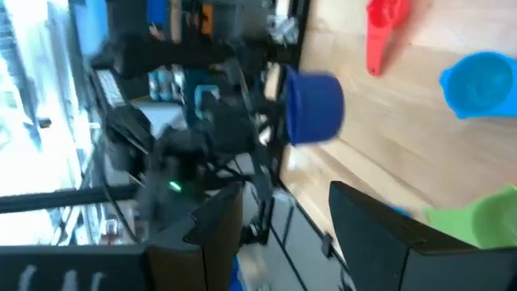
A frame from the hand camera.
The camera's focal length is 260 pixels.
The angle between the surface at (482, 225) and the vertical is 19 deg.
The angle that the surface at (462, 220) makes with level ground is 12 deg.
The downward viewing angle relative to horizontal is 22 deg.
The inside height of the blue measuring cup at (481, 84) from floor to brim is 2.6 centimeters.
